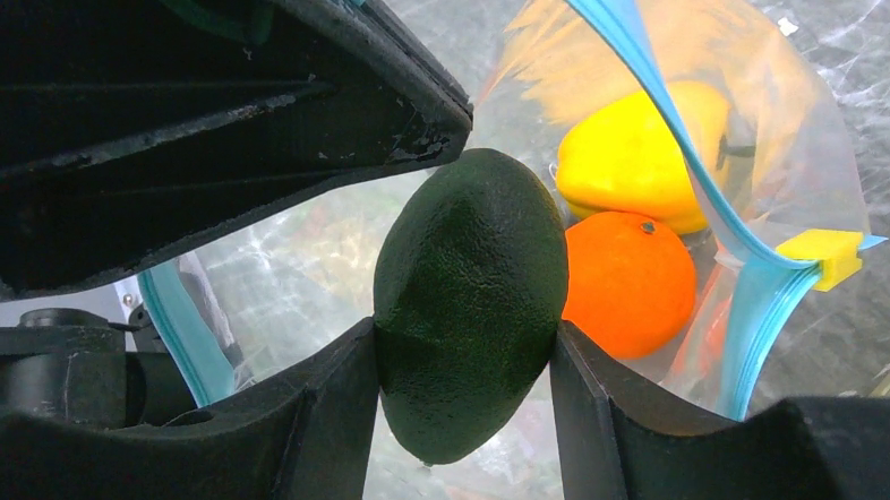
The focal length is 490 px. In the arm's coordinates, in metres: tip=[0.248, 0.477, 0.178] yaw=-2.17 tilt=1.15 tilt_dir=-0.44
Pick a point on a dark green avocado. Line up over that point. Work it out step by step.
Dark green avocado: pixel (471, 263)
Going straight down, the gripper lands at: (470, 330)
Error right in the image ≈ 0.012 m
Error up in the image ≈ 0.012 m
Image right, in the arm's axes = (cos(yaw), sin(yaw)) = (cos(-2.17), sin(-2.17)) = (-0.564, -0.826)
Image up, in the arm's axes = (-sin(yaw), cos(yaw)) = (0.826, -0.564)
Move = error right * image right + error up * image up = 0.012 * (-0.564, -0.826) + 0.012 * (0.826, -0.564) = (0.003, -0.017) m
Target = tip + move = (0.248, 0.477) + (0.003, -0.017) = (0.251, 0.460) m
Length of the move = sqrt(0.003^2 + (-0.017)^2) = 0.017 m
Lined up already (within 0.02 m)? 0.017 < 0.02, so yes
